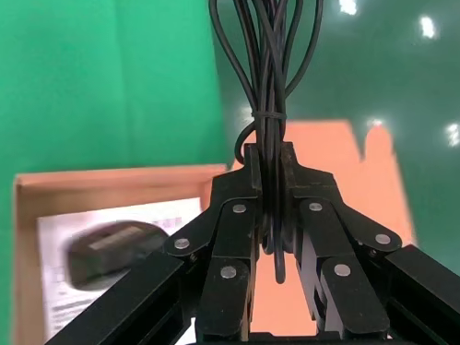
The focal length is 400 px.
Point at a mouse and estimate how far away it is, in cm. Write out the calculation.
Position in the image: (112, 247)
Edge pixels: (67, 278), (151, 224)
Apparent size = sqrt((151 - 67)**2 + (278 - 224)**2) = 100 px
Real size ~ 7.7 cm
Distance from the camera = focal length * real size / apparent size = 400 * 7.7 / 100 = 30.8 cm
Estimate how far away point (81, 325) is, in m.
0.08
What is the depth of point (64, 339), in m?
0.07
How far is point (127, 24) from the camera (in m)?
0.41
